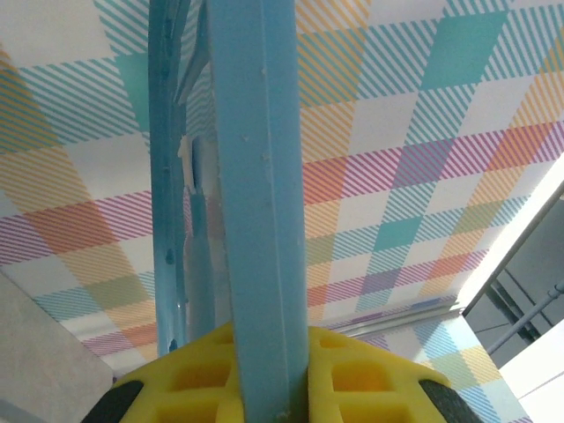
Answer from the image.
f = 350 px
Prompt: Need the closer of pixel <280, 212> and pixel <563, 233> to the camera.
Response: pixel <280, 212>

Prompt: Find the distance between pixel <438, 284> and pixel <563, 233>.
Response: 97.2 inches

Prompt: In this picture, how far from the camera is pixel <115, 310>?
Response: 25.0 inches

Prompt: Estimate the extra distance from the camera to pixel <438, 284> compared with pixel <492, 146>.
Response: 13.3 inches

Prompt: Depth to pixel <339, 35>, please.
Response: 14.5 inches

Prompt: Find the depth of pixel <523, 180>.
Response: 25.3 inches

